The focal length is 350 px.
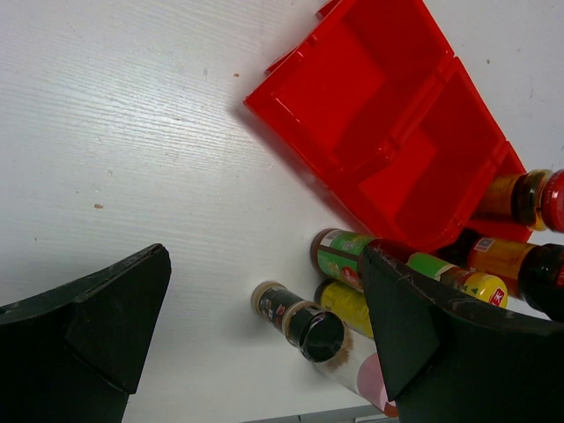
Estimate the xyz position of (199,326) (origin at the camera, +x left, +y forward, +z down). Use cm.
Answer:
(7.4, 33.6, 10.9)

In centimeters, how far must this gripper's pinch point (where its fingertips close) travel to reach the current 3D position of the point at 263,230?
20.7

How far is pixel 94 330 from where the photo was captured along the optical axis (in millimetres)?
92

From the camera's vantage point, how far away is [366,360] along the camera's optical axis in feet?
1.077

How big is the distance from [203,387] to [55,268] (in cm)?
17.9

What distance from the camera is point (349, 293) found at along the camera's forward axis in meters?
0.352

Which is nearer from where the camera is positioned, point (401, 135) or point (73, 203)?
point (73, 203)

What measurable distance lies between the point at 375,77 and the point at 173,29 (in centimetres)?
22.8

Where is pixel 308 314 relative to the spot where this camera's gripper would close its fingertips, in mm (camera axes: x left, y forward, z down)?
(-32, 127, 63)

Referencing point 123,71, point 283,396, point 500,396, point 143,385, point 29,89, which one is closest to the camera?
point 500,396

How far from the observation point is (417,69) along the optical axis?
36.1 cm

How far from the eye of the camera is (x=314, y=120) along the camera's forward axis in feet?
1.210

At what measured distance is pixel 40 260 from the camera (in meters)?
0.275

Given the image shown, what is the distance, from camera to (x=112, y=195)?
0.961ft

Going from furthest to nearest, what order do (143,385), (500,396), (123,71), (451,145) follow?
1. (451,145)
2. (143,385)
3. (123,71)
4. (500,396)

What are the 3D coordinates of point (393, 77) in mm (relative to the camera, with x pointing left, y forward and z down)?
(-135, 393, -156)

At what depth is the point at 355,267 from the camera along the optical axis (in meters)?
0.315

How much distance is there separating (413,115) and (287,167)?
131 millimetres

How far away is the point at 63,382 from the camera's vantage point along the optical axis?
0.079m

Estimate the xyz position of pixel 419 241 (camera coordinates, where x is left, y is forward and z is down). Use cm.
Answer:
(-15.5, 37.0, 2.8)

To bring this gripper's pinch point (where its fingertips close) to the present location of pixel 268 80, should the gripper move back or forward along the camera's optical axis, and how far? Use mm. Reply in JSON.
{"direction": "forward", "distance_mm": 143}

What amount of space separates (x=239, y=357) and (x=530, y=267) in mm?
296

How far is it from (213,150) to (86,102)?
0.111 meters

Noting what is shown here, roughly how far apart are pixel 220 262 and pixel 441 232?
0.228 metres

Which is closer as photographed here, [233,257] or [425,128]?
[233,257]

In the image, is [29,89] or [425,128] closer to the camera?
[29,89]

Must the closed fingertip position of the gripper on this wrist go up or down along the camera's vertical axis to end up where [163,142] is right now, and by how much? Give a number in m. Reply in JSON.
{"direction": "up", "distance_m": 0.081}
